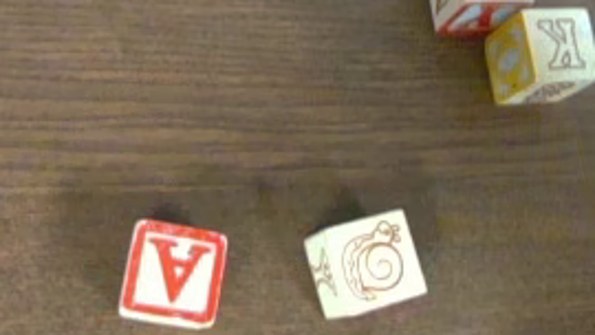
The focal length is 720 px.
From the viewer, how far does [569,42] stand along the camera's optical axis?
0.934 feet

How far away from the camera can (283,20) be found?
0.954 ft

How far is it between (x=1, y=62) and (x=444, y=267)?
0.599ft

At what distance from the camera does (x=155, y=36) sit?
276 mm

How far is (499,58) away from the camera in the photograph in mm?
301

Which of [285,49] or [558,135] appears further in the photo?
[558,135]

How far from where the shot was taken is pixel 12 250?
244mm

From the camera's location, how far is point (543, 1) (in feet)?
1.071

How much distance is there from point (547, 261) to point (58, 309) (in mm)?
194

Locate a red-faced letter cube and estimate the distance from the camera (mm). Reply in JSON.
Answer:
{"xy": [177, 269], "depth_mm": 226}

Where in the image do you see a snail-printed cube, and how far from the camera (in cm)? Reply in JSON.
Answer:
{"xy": [366, 263], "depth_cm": 24.2}

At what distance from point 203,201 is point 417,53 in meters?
0.110

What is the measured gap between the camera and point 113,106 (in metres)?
0.265

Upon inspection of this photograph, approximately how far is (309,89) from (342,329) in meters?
0.095

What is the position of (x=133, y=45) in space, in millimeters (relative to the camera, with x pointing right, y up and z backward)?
(-62, 45, -273)

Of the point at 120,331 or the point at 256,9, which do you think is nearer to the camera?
the point at 120,331

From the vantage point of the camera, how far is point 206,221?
263mm

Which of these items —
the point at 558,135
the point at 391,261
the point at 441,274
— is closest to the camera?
the point at 391,261

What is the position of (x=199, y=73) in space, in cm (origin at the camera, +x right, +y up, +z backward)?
(-3.7, 3.5, -27.7)
